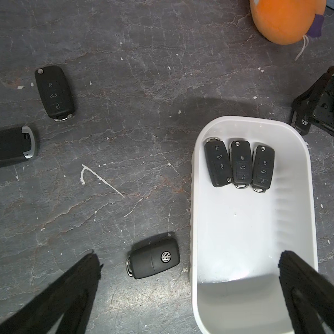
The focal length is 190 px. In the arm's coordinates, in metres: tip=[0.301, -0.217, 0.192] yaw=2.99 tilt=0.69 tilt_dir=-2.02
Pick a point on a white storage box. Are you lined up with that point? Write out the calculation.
White storage box: at (240, 231)
Going straight down, the gripper lands at: (160, 222)
Offset right in the image: about 0.120 m
Offset up in the image: about -0.017 m
Image right, in the arm's axes = (cos(yaw), sin(yaw)) = (cos(2.99), sin(2.99)) = (-0.989, 0.151)
Image up, in the arm's axes = (-sin(yaw), cos(yaw)) = (-0.151, -0.989)
Move = offset right * image right + offset up * image up = 0.120 * (-0.989, 0.151) + (-0.017) * (-0.151, -0.989) = (-0.116, 0.035) m
Goal = tip + move = (0.301, -0.217) + (-0.116, 0.035) = (0.185, -0.182) m
Distance to move = sqrt((-0.116)^2 + 0.035^2) = 0.121 m
Lined up (within 0.02 m)? 0.121 >= 0.02, so no
